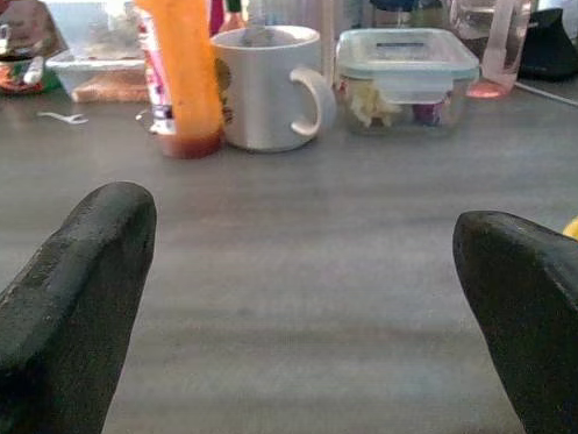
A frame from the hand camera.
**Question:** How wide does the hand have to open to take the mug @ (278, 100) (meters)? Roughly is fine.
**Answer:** 0.08 m.

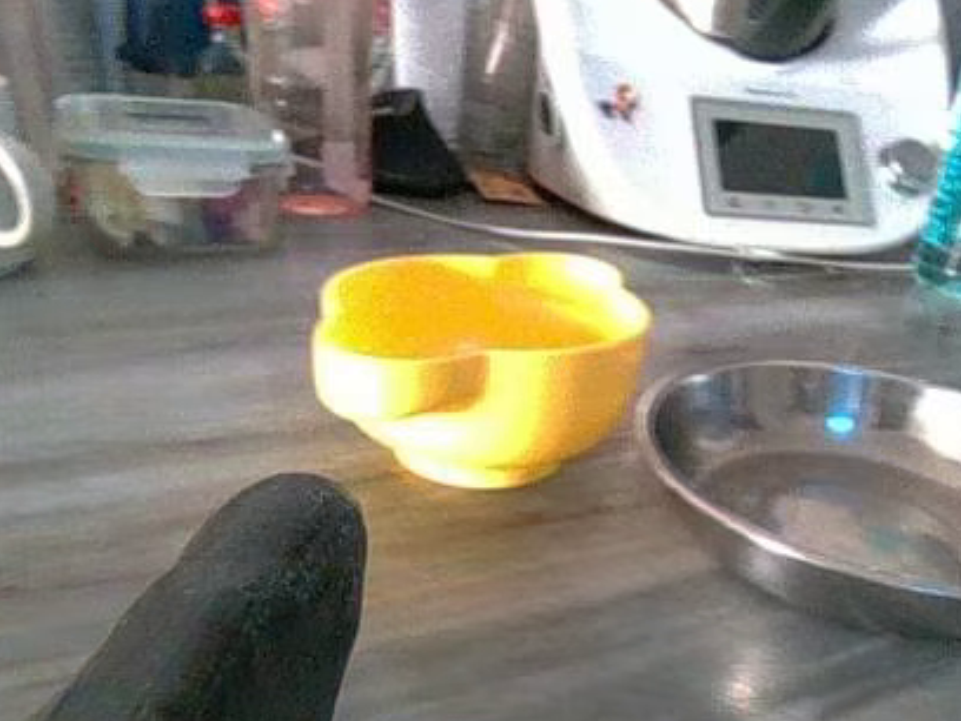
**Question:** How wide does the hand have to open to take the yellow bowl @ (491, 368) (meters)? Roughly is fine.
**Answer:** 0.10 m.

